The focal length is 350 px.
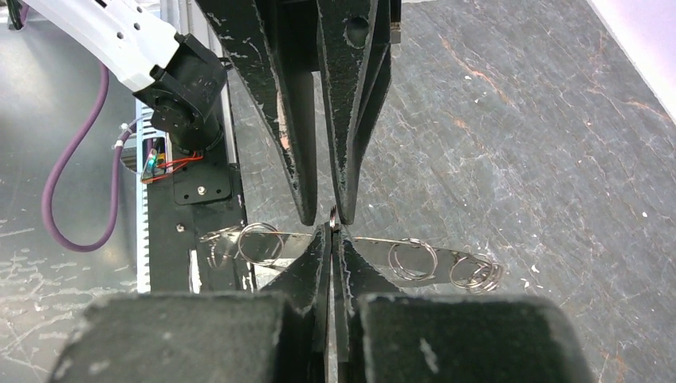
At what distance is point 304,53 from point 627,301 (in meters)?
0.522

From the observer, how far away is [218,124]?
453mm

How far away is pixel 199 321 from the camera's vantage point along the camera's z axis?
32mm

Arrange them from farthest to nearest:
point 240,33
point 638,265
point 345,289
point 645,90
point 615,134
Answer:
1. point 645,90
2. point 615,134
3. point 638,265
4. point 240,33
5. point 345,289

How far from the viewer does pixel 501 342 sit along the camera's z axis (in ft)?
0.101

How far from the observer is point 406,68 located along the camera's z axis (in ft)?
1.842

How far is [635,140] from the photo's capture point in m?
0.543

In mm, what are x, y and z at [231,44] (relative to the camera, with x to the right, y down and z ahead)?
(-35, -50, 116)

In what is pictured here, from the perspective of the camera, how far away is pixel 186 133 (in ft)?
1.325

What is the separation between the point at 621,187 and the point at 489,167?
0.203 m

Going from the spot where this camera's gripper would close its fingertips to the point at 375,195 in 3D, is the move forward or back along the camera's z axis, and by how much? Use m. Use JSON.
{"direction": "forward", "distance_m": 0.316}

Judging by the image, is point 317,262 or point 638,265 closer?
point 317,262

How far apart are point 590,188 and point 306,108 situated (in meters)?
0.521

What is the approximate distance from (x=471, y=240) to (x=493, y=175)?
0.355 ft

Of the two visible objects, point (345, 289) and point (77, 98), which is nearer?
point (345, 289)

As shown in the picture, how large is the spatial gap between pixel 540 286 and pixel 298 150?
42.9 cm

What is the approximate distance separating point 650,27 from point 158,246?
2.852ft

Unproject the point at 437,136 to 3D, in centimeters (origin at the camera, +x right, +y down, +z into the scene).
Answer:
(15.0, -8.3, 51.2)

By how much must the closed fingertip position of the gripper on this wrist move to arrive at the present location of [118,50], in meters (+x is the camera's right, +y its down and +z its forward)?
(-0.190, -0.142, 0.151)

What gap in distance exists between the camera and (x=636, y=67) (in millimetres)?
610

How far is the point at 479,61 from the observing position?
581 mm

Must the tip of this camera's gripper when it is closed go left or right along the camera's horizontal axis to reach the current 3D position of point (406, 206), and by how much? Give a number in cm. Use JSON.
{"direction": "right", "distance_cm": 9.6}

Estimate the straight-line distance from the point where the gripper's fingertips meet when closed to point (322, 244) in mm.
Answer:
33

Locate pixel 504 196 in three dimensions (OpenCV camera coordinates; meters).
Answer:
(0.236, 0.006, 0.482)

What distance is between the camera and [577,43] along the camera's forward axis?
2.038 ft

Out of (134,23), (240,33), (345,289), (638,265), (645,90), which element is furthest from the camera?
(645,90)

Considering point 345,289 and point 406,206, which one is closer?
point 345,289
